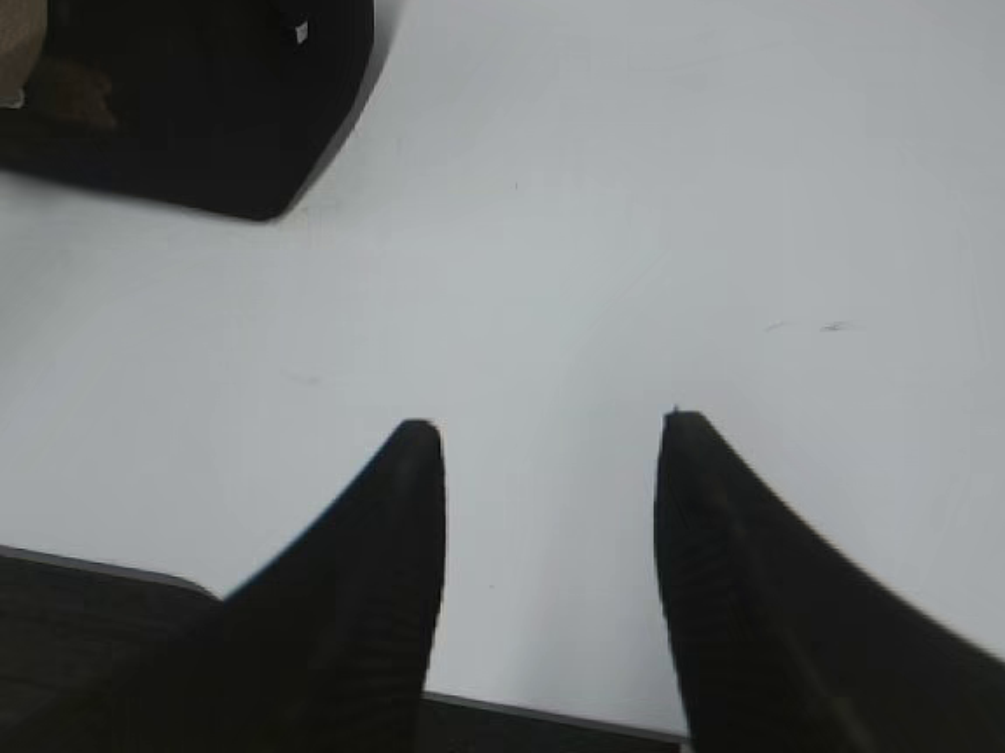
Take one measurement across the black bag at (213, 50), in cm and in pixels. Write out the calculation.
Physical span ≈ 16.5 cm
Edges: (48, 17), (373, 82)
Span in pixels = √((373 - 48)² + (82 - 17)²) = 331 px
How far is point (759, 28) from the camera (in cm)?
52.3
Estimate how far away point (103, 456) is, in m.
0.35
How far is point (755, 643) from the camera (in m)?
0.08
